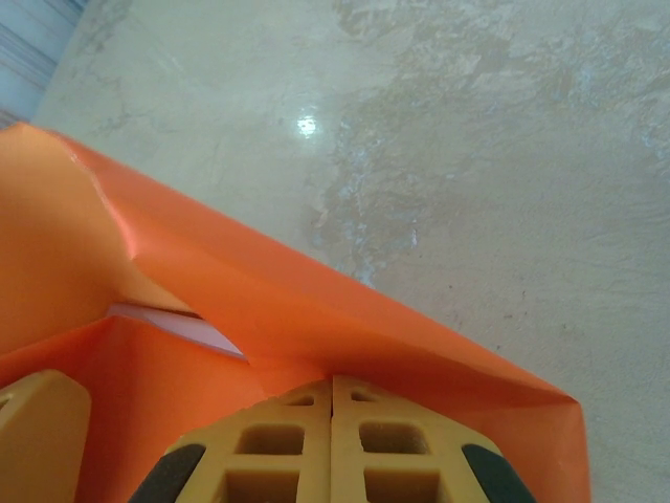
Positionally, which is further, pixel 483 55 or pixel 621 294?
pixel 483 55

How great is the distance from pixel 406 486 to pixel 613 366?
18.5 cm

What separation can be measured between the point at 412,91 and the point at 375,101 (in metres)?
0.029

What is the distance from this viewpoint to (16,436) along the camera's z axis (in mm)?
85

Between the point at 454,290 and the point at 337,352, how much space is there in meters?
0.172

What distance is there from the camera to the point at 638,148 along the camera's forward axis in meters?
0.223

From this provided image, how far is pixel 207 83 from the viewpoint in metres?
0.413

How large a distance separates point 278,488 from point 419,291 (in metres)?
0.198

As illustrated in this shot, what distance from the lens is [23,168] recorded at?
3.48 inches

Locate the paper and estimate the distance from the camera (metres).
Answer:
(313, 315), 0.076 metres

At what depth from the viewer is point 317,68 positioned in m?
0.350

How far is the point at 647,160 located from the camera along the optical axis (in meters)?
0.219

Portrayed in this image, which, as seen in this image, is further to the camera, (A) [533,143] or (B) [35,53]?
(B) [35,53]

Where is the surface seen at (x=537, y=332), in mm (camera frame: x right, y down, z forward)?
(107, 44, 214)

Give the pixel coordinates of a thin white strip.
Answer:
(178, 325)

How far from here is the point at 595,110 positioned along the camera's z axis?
23.9cm

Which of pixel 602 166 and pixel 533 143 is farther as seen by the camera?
pixel 533 143

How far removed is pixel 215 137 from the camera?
1.241 feet

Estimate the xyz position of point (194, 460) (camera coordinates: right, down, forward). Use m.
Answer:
(-0.020, 0.031, 0.060)
